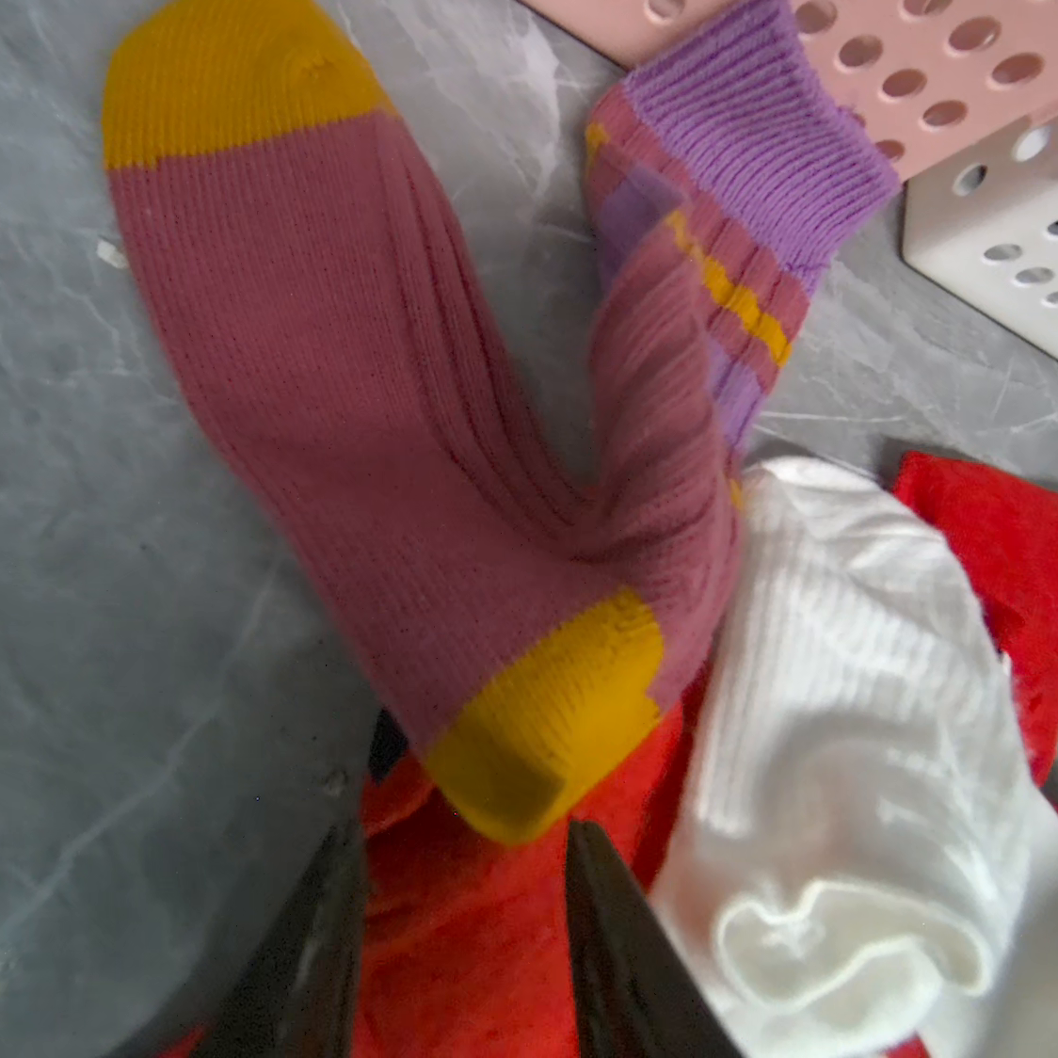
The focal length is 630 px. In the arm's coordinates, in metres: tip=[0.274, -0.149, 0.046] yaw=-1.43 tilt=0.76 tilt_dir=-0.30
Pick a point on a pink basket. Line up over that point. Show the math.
Pink basket: at (960, 32)
Spot straight below the gripper: (476, 853)
Error right in the picture ≈ 0.105 m
Error up in the picture ≈ 0.153 m
Picture right, in the arm's axes = (cos(yaw), sin(yaw)) = (cos(-1.43), sin(-1.43)) = (0.140, -0.990)
Picture up, in the arm's axes = (-sin(yaw), cos(yaw)) = (0.990, 0.140)
Move = error right × picture right + error up × picture up = 0.105 × (0.140, -0.990) + 0.153 × (0.990, 0.140) = (0.166, -0.083) m
Goal = tip + move = (0.274, -0.149) + (0.166, -0.083) = (0.440, -0.232) m
Length of the move = √(0.166² + (-0.083)²) = 0.186 m
Lined up before the move (within 0.02 m)? 0.186 ≥ 0.02, so no
